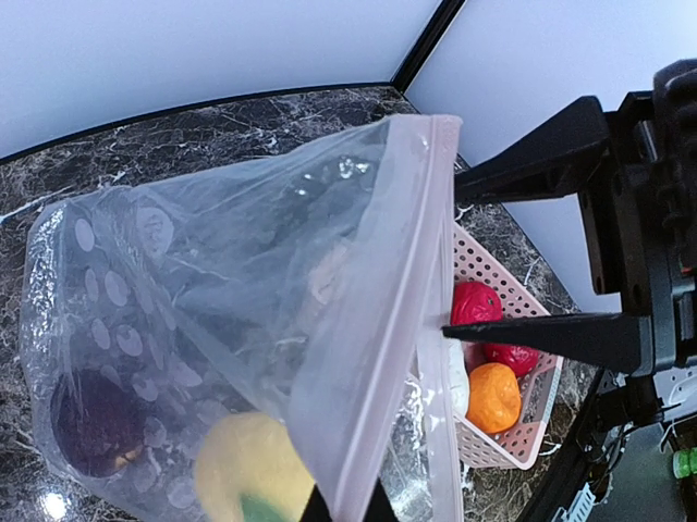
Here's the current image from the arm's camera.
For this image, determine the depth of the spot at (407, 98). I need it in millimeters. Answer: 814 mm
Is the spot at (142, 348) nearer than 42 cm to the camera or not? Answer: yes
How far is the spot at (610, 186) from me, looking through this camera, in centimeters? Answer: 11.1 cm
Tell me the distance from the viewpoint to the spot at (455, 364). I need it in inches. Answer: 14.6 in
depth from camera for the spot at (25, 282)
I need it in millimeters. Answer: 281 mm
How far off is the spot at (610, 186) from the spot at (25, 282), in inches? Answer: 17.7 in
